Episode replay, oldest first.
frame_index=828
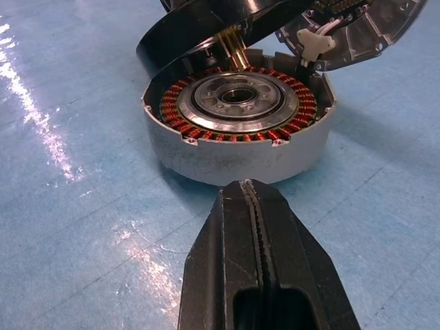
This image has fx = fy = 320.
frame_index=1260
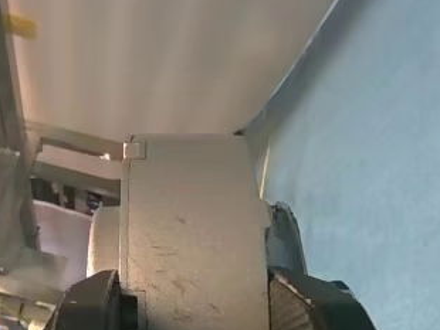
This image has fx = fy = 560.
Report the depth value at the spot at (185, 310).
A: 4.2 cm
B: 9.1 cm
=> B
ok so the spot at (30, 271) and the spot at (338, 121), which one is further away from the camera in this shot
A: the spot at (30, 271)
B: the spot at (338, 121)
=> A
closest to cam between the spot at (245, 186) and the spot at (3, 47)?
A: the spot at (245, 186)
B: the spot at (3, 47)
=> A
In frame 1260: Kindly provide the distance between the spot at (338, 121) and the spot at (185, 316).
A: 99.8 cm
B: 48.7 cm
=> B
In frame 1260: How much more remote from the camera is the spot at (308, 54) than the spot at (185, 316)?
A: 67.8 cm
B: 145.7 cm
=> A
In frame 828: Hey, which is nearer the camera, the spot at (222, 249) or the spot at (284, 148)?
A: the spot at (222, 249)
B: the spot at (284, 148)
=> A
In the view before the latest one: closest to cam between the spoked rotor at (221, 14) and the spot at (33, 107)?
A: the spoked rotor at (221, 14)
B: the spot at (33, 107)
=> A
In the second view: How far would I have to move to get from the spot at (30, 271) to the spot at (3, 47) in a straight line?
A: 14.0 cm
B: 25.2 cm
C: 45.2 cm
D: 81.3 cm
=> C
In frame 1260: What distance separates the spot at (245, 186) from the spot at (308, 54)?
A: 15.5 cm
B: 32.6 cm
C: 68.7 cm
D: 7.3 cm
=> C
